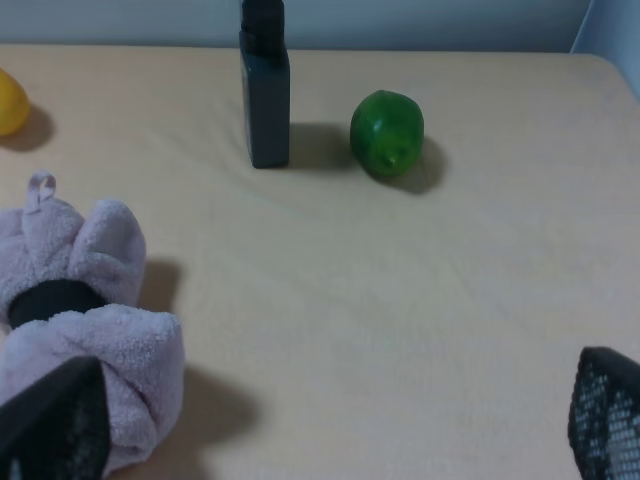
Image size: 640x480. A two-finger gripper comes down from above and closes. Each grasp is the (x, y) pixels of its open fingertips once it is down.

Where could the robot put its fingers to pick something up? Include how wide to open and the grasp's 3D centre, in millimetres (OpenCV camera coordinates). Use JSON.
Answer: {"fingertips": [[337, 131], [434, 146]], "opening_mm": 84, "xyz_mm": [58, -90, 518]}

